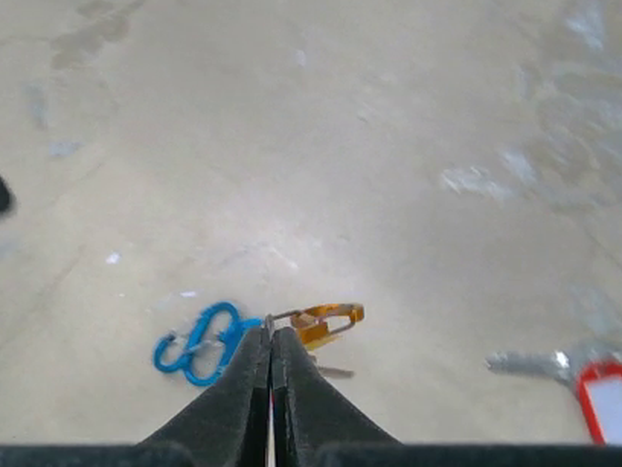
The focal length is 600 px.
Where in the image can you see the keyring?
(296,318)

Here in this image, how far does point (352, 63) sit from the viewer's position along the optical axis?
32.0cm

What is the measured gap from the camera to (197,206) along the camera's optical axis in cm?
32.5

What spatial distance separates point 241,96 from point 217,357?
0.470ft

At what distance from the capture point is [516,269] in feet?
0.880

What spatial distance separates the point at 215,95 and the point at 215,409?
275 mm

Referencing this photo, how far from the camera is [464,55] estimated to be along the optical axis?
30.3 centimetres

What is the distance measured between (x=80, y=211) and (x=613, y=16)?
29.4 centimetres

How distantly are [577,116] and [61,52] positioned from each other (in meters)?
0.309

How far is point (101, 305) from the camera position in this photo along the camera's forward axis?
32.6 centimetres

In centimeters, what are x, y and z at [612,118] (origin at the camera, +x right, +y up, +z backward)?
(13.2, 5.0, -27.4)

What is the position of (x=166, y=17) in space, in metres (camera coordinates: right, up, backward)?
(-0.088, 0.131, -0.367)

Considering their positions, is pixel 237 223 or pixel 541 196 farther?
pixel 237 223

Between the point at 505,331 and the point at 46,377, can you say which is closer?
the point at 505,331

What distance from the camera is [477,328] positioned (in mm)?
266

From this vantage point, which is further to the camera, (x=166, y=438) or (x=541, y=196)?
(x=541, y=196)

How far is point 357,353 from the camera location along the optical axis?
0.912 feet

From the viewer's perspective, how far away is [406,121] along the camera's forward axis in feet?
0.993
